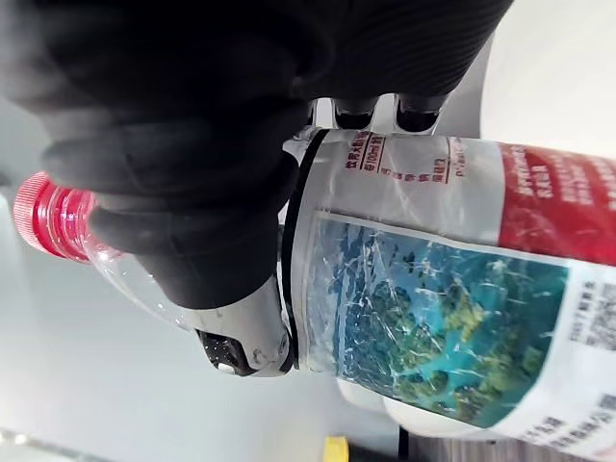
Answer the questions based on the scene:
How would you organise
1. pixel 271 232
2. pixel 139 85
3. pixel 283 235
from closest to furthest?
1. pixel 139 85
2. pixel 271 232
3. pixel 283 235

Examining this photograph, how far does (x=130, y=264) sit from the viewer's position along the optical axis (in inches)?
3.74

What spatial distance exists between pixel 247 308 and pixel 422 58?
0.068 metres

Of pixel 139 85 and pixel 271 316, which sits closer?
pixel 139 85

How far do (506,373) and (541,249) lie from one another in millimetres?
33

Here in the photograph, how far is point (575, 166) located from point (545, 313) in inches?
1.75

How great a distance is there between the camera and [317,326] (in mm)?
91

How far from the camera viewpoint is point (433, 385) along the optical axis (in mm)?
83

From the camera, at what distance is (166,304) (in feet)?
0.286

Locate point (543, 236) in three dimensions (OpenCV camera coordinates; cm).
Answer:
(6.0, -0.1, 7.1)

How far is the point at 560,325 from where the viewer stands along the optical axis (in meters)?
0.068

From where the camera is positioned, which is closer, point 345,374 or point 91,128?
point 91,128

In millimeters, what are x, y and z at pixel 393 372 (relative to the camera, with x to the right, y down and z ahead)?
(28, 39, 86)

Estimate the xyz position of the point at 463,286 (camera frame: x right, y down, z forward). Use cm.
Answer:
(4.1, 1.1, 7.3)

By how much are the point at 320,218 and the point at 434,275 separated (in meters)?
0.034

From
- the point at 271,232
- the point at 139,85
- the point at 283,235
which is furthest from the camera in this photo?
the point at 283,235

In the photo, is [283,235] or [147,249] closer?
[147,249]

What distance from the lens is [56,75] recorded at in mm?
38

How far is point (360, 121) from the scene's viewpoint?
136mm

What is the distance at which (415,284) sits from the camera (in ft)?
0.250

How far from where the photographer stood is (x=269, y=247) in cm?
6.5

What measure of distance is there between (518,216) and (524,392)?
0.045m

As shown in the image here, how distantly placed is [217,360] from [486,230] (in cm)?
8.0
